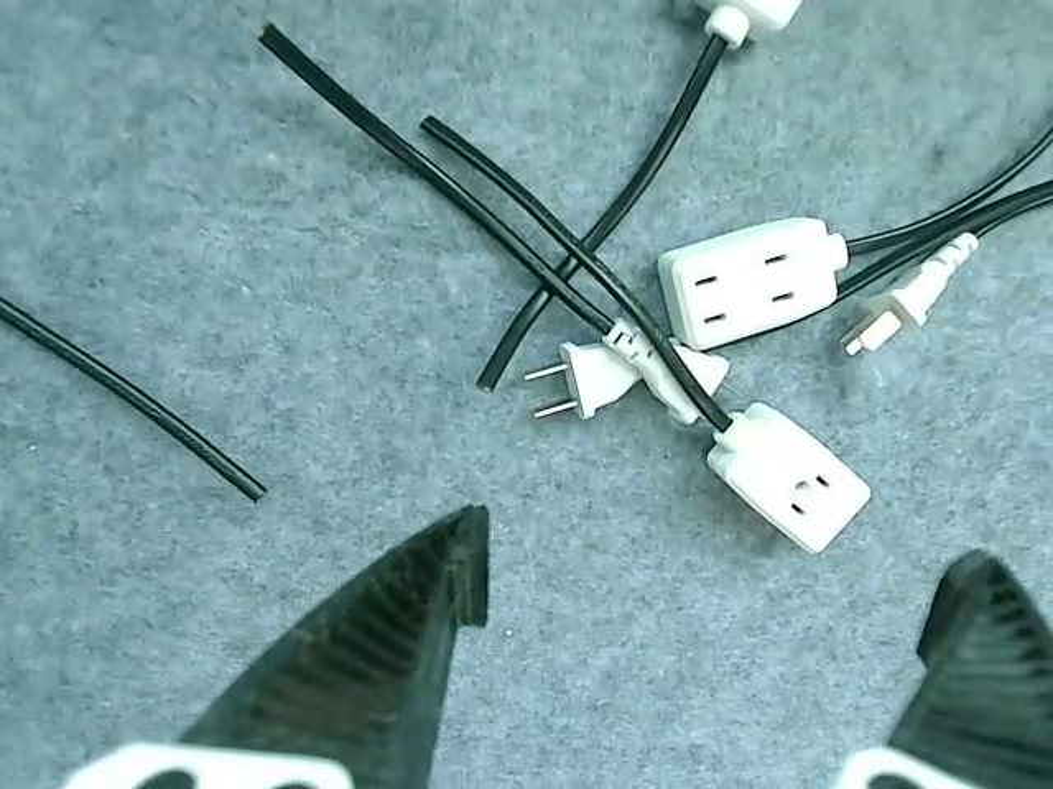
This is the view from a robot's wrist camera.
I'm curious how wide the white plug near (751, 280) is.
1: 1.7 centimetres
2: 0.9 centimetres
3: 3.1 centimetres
3

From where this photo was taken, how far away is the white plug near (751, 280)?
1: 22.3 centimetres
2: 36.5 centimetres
1

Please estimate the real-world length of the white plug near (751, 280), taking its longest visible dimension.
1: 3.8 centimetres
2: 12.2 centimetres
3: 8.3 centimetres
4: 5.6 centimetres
4

